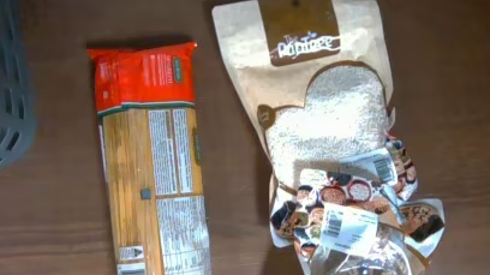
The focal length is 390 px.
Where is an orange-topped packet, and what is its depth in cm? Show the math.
Pixel: (143, 78)
Edges: (111, 213), (203, 206)
Size in pixels = √((203 − 111)² + (213 − 206)²) = 92 px
Actual size ≈ 8.0 cm
Distance = focal length × actual size / size in pixels = 390 × 8.0 / 92 = 33.9 cm
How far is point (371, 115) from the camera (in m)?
0.366
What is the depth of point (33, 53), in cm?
36.3
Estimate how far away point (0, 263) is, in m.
0.349
